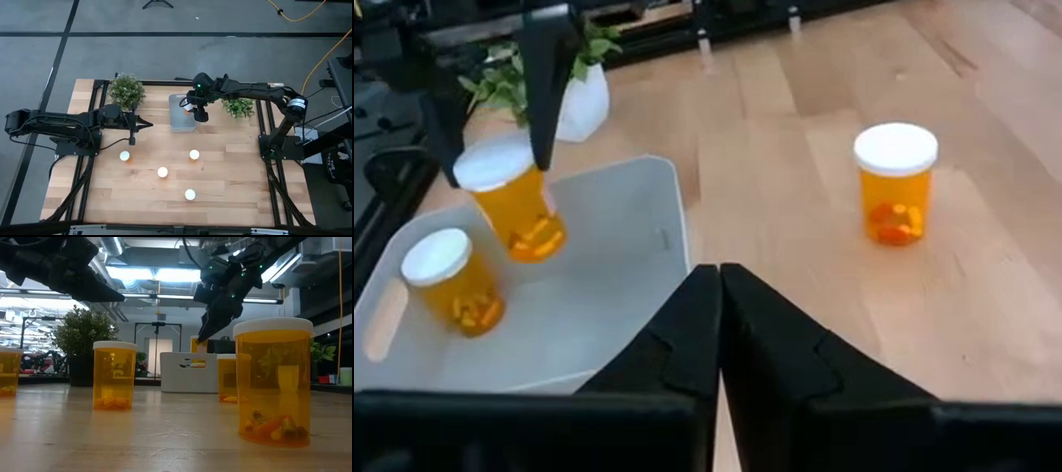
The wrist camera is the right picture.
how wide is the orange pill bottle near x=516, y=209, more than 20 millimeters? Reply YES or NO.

YES

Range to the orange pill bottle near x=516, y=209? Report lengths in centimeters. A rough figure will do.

29 centimeters

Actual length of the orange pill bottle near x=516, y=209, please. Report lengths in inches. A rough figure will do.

3 inches

